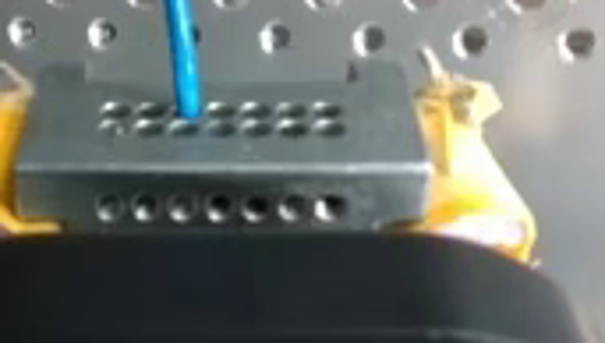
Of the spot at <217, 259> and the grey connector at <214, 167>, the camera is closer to the spot at <217, 259>.
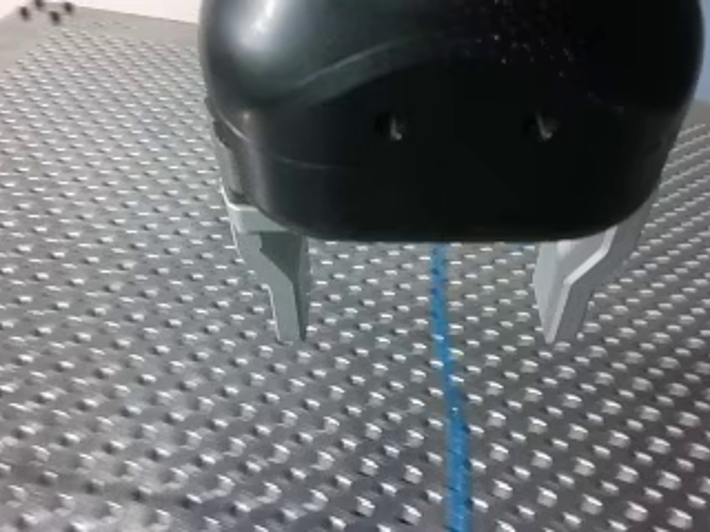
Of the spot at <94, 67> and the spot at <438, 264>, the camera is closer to the spot at <438, 264>.
